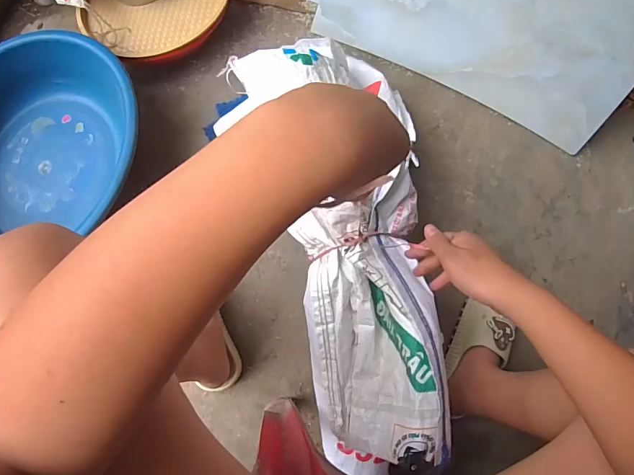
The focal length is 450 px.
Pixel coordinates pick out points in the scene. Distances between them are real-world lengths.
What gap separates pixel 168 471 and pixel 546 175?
855mm

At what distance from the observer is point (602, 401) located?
0.273 meters

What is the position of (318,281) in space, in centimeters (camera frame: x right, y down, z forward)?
(0.1, 5.4, 54.9)

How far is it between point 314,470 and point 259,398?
292 millimetres

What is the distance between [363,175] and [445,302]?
622 mm

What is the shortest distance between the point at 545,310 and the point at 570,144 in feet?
2.045

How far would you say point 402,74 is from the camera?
0.794m

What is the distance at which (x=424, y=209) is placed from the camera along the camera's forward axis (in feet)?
2.546

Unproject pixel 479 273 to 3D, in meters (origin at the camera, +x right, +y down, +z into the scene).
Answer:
(0.151, 0.030, 0.394)

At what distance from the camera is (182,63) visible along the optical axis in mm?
752

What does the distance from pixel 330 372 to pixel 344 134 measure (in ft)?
1.394

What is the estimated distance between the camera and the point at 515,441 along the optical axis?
72.8 cm

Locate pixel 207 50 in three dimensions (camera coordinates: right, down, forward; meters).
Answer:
(-0.192, -0.350, 0.751)

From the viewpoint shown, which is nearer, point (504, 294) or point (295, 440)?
point (504, 294)

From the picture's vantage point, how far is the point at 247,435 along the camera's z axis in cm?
68.9

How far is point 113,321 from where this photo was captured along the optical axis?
0.160 meters

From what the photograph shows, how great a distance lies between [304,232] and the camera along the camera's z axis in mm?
556

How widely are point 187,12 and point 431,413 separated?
2.284ft

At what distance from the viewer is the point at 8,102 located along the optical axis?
638 mm
